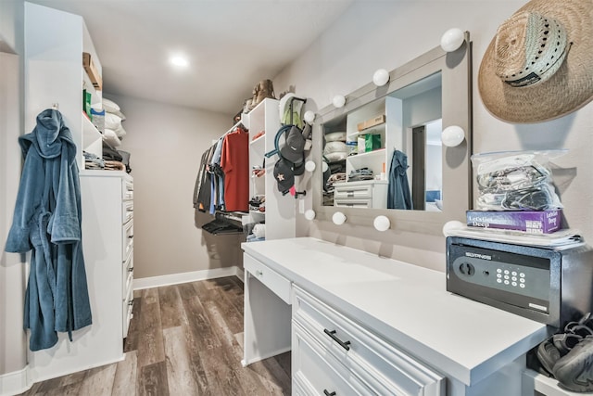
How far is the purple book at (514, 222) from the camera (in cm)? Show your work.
Endpoints: (466, 222), (564, 221)
Actual size ≈ 28.0 cm
Size in pixels = sqrt((564 - 466)^2 + (222 - 221)^2) = 98 px
Focal length ≈ 260 px
Distance from the camera = focal length * actual size / size in pixels = 260 * 28.0 / 98 = 74.3 cm
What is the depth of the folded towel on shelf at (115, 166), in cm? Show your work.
Endpoints: (104, 164), (125, 166)
Actual size ≈ 17.8 cm
Size in pixels = sqrt((125 - 104)^2 + (166 - 164)^2) = 21 px
Distance from the camera = focal length * actual size / size in pixels = 260 * 17.8 / 21 = 220.4 cm
